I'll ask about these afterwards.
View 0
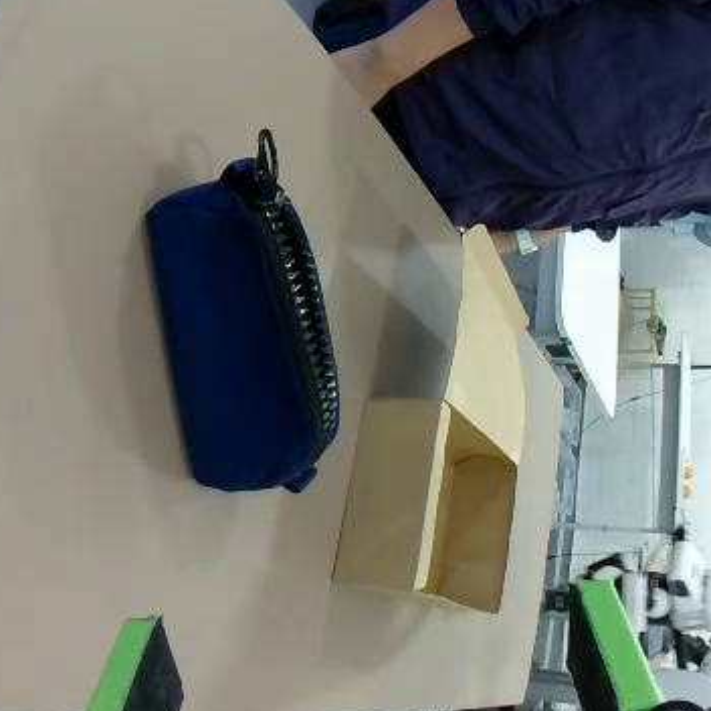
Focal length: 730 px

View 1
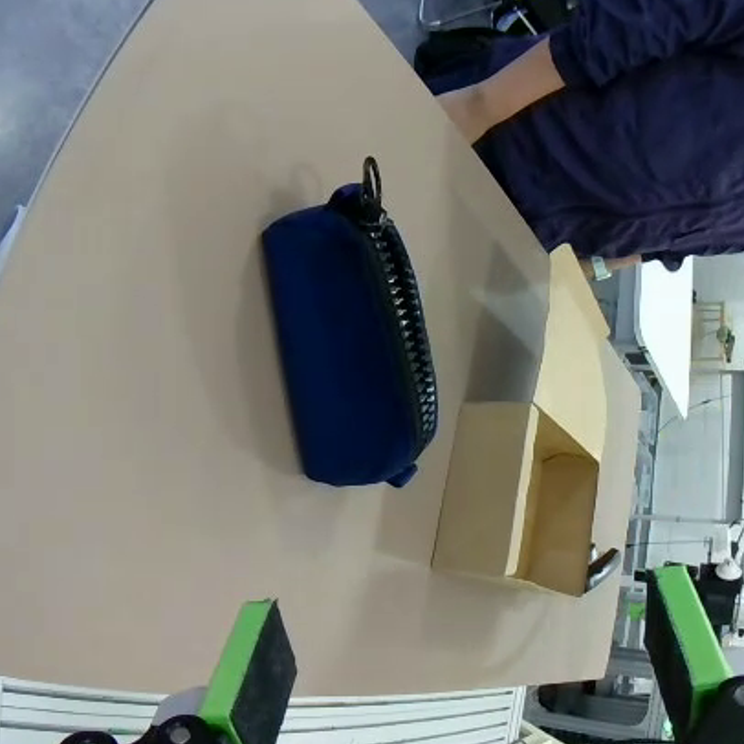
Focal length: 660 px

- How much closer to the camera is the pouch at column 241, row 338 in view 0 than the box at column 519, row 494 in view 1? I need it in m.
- 0.190 m
